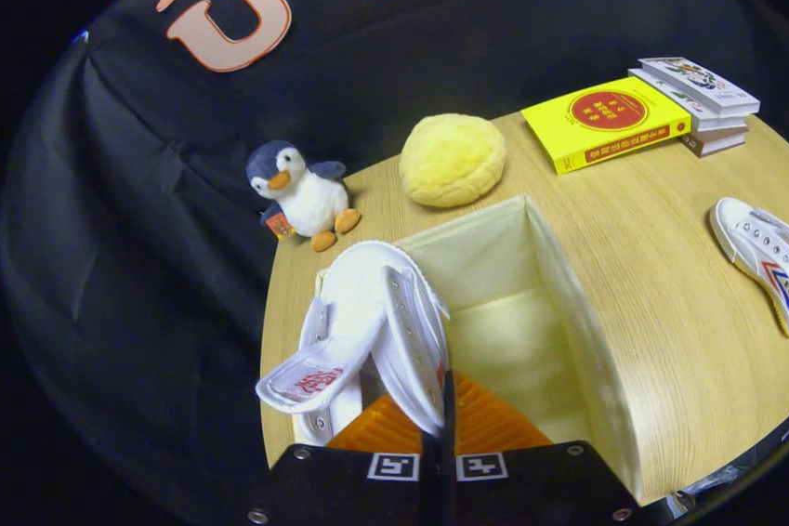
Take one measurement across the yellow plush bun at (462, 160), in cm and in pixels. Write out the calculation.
True size ≈ 15.0 cm
Edge pixels: (400, 160), (505, 160)
Size in pixels = 505 − 400 = 105 px
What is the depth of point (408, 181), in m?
0.425
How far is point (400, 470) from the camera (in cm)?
6.0
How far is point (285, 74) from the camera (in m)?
0.516
